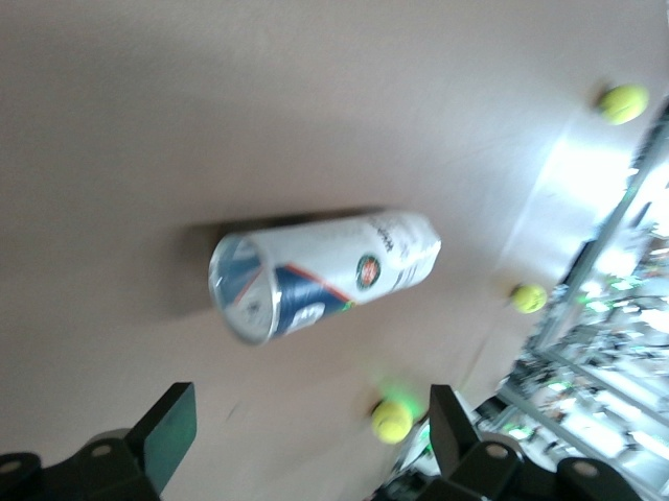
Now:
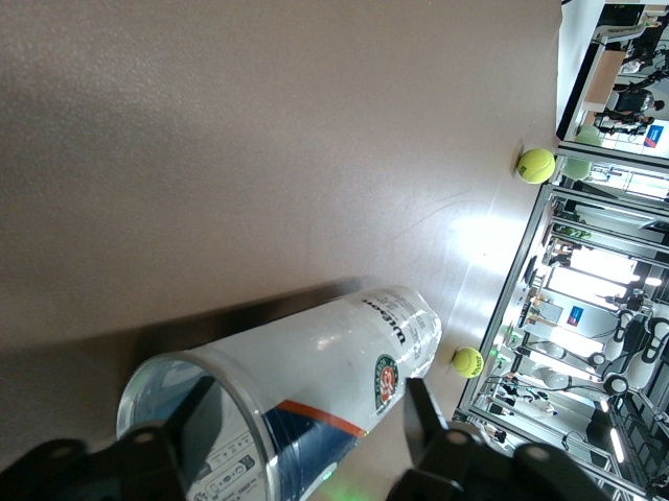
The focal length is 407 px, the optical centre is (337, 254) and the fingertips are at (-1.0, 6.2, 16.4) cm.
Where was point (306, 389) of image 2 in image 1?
[304, 261]
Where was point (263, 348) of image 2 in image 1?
[289, 237]
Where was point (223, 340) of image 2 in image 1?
[267, 230]
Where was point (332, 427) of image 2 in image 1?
[318, 285]
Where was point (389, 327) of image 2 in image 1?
[380, 239]
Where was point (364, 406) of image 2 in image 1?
[345, 281]
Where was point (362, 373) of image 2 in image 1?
[347, 260]
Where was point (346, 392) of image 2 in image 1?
[332, 268]
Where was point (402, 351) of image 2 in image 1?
[387, 256]
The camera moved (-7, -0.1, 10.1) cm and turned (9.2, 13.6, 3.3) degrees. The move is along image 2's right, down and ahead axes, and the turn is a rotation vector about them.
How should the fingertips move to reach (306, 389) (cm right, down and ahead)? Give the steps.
Same point in image 1: (304, 261)
Lens distortion: small
With the camera's turn undone = (304, 261) rotated by (-9.2, -13.6, -3.3) degrees = (204, 334)
Disparity in x = 204 - 306 = -102 px
Pixels from centre = 204 - 337 = -133 px
Depth = (focal length · move right - pixels from centre · move ahead) / disparity = (407 · (-7) - (-133) · 10.1) / (-102) = (-2849 - (-1343.3)) / (-102) = -1505.7 / (-102) = 14.8 cm
Right of the camera = (x - centre x) · depth / focal length = (306 - 337) · 14.8 / 407 = -1.1 cm
Down from the camera = (y - centre y) · depth / focal length = (389 - 254) · 14.8 / 407 = 4.9 cm
From the fingertips = (right, down, depth) - fingertips = (-1.1, 4.9, 14.8) - (-1.0, 6.2, 16.4) = (-0.1, -1.3, -1.6) cm
Between the fingers? maybe
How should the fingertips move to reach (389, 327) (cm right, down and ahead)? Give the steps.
Same point in image 1: (380, 239)
Lens distortion: small
With the camera's turn undone = (380, 239) rotated by (-9.2, -13.6, -3.3) degrees = (284, 305)
Disparity in x = 284 - 389 = -105 px
Pixels from centre = 284 - 337 = -53 px
Depth = (focal length · move right - pixels from centre · move ahead) / disparity = (407 · (-7) - (-53) · 10.1) / (-105) = (-2849 - (-535.3)) / (-105) = -2313.7 / (-105) = 22.0 cm
Right of the camera = (x - centre x) · depth / focal length = (389 - 337) · 22.0 / 407 = 2.8 cm
Down from the camera = (y - centre y) · depth / focal length = (327 - 254) · 22.0 / 407 = 3.9 cm
From the fingertips = (right, down, depth) - fingertips = (2.8, 3.9, 22.0) - (-1.0, 6.2, 16.4) = (3.8, -2.3, 5.6) cm
Between the fingers? no
